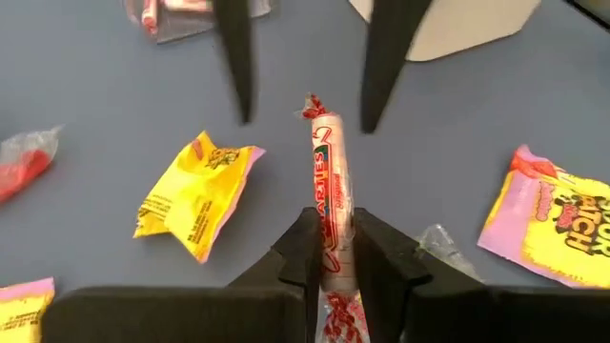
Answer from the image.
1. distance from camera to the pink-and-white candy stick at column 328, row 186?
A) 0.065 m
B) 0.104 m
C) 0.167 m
B
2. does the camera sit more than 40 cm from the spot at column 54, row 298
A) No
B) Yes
A
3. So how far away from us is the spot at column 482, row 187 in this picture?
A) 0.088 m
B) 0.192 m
B
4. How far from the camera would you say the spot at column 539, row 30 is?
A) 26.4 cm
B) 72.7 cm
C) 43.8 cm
A
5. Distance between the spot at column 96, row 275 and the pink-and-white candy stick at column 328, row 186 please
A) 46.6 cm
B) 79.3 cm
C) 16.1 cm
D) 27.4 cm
C
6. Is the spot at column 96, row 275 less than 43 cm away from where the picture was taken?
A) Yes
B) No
A
